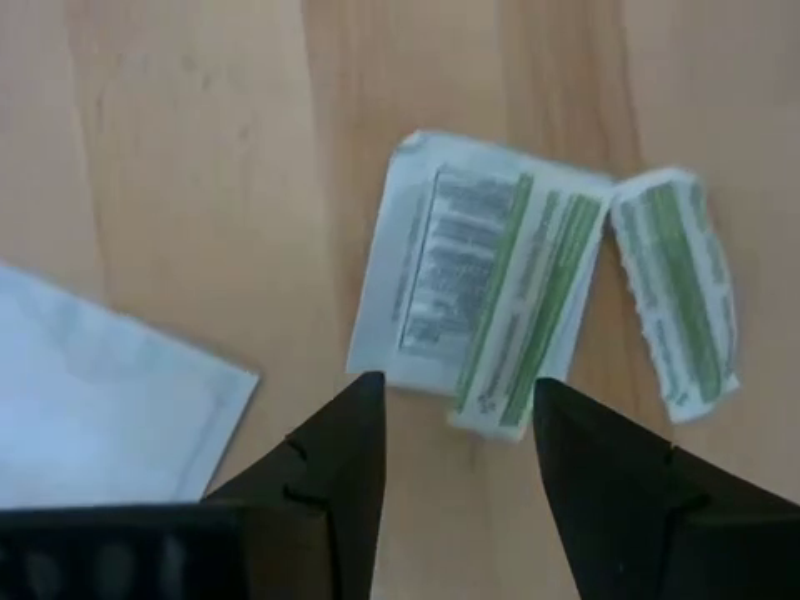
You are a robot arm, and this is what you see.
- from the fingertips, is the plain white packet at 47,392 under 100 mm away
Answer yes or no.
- Yes
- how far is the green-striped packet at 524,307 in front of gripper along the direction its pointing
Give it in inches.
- About 0.8 in
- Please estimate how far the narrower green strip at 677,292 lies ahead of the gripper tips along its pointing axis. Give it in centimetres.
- About 2.7 cm
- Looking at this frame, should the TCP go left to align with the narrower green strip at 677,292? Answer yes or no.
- No
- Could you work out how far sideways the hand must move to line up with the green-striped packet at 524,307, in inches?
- Right by 0.6 in
